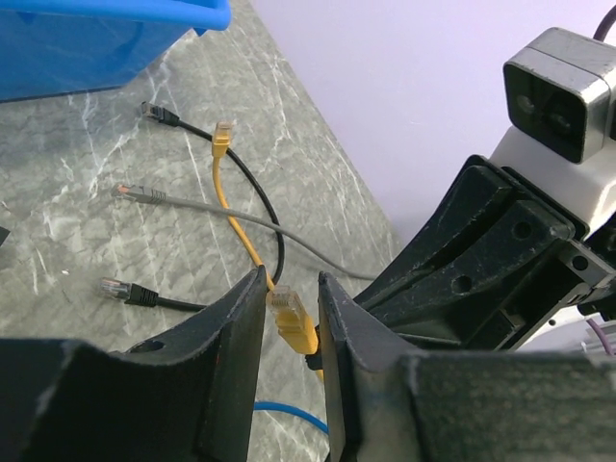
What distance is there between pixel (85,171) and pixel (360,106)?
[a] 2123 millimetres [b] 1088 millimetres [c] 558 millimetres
c
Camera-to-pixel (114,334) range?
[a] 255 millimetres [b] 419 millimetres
a
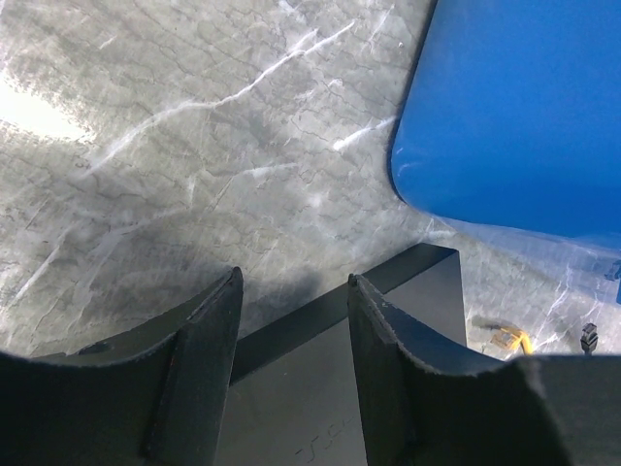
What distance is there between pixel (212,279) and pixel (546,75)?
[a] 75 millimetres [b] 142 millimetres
b
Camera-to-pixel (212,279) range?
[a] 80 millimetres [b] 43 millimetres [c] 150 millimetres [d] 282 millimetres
c
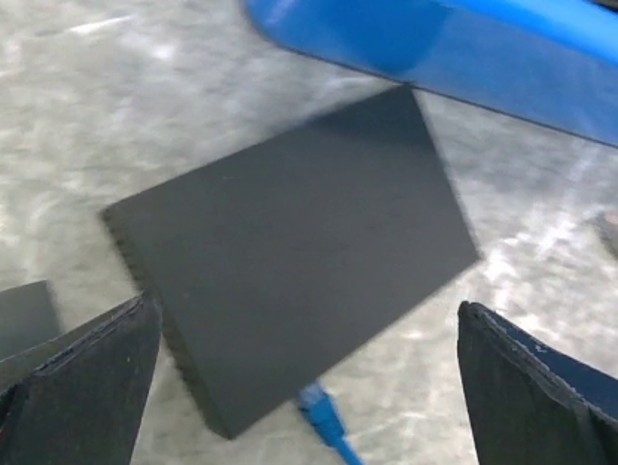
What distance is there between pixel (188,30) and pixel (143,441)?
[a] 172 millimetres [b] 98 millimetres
a
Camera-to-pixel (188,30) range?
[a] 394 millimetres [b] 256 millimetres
b
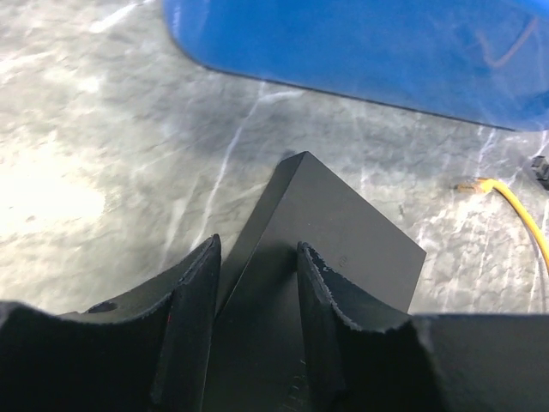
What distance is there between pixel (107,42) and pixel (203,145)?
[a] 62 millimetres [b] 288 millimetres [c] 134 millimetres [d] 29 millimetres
a
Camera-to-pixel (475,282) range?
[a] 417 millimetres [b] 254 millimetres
b
